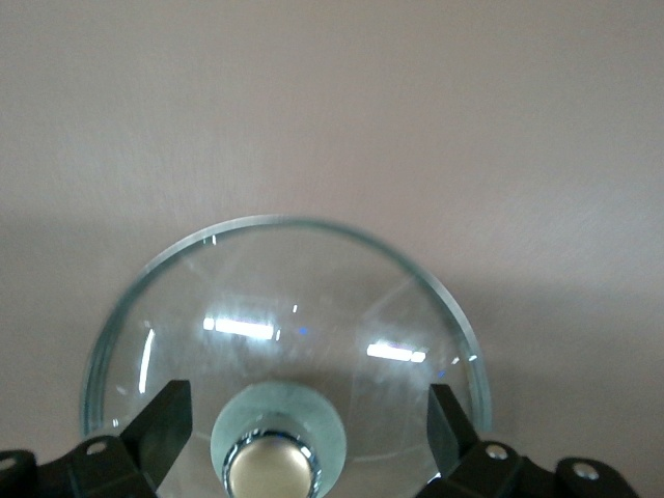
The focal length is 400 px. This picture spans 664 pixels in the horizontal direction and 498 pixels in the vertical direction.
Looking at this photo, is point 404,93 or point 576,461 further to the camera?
point 404,93

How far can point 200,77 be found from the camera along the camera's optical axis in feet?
0.798

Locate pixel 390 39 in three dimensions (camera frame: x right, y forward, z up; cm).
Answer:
(3.4, 24.4, 13.1)

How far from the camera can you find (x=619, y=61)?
0.246m

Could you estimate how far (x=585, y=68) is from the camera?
24.6 cm

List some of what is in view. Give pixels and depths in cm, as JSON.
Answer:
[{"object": "tan knob", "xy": [272, 470], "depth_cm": 17.6}]

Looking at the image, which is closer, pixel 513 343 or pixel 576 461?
pixel 576 461

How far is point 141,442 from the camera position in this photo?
0.375 ft

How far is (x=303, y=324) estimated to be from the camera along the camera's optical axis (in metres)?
0.245

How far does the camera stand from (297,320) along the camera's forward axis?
245 mm

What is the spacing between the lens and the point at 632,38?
0.246 m

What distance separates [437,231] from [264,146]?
4.64 inches

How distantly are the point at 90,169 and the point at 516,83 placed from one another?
26.6 centimetres

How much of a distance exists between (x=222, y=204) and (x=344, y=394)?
138 mm

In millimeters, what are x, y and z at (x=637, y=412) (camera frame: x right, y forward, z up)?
(189, 249, -99)

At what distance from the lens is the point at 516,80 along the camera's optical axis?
0.806 ft

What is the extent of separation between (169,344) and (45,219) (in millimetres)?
108
